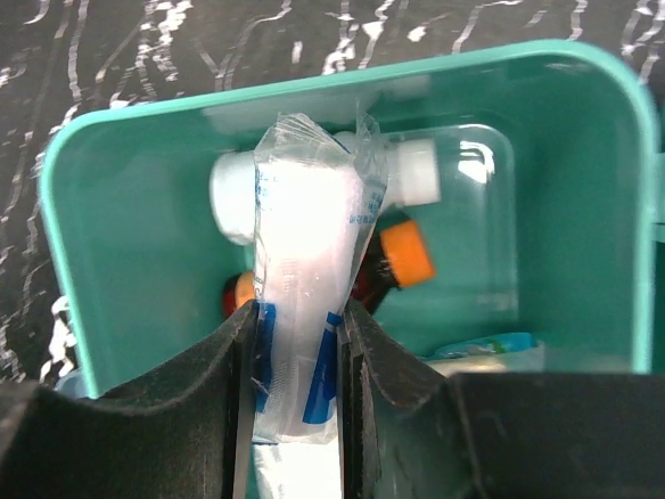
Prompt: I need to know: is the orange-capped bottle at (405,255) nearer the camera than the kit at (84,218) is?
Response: No.

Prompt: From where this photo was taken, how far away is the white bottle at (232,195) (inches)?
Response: 8 inches from the camera.

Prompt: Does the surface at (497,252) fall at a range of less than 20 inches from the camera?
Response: Yes.

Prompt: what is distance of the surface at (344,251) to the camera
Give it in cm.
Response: Close to 12 centimeters.

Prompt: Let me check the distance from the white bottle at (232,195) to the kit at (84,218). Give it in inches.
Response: Approximately 3 inches.

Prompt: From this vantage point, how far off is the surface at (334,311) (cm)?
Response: Estimated at 12 centimeters.

